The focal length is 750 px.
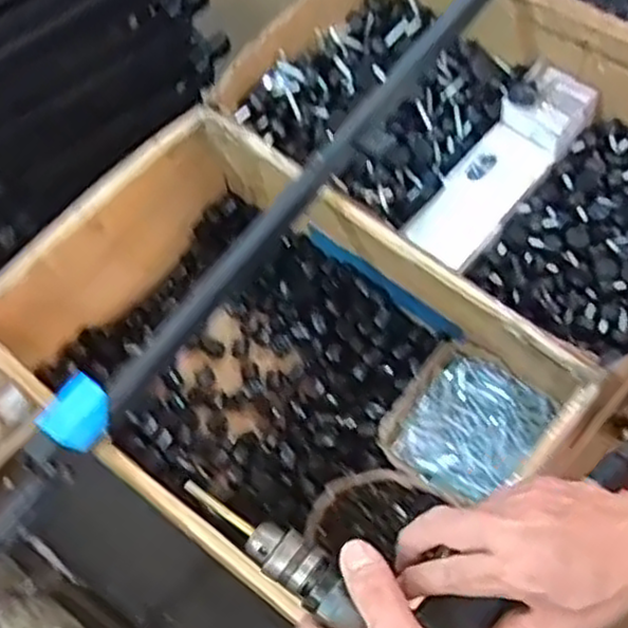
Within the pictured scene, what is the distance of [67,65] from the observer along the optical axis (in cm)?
158.3

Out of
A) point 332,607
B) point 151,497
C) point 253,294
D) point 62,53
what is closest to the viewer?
point 332,607

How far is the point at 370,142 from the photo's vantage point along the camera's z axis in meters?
0.79

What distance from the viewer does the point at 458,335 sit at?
2.646 feet

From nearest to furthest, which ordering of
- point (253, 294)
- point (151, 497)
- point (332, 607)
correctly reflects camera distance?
point (332, 607) < point (151, 497) < point (253, 294)

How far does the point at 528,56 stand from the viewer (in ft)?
3.20

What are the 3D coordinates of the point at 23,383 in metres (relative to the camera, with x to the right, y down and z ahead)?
(-0.261, 0.072, 0.737)

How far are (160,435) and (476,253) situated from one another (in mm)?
415

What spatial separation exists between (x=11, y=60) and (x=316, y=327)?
0.94m

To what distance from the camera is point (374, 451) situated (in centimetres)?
79.0

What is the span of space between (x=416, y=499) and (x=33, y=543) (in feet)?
1.54

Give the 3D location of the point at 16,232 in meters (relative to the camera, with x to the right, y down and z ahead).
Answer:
(-0.581, -0.141, 1.679)

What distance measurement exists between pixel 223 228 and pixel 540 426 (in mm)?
457

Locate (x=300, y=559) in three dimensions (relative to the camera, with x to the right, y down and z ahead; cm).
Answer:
(-0.8, 15.5, 45.7)

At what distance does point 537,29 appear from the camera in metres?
0.93

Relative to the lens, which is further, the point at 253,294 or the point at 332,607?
the point at 253,294

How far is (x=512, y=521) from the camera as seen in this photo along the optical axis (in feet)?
1.39

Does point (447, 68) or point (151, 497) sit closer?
point (151, 497)

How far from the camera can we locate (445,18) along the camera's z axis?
3.227ft

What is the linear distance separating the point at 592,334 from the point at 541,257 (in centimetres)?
11.7

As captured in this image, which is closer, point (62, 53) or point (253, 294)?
point (253, 294)

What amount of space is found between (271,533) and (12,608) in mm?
297

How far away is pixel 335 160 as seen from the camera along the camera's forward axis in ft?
2.55
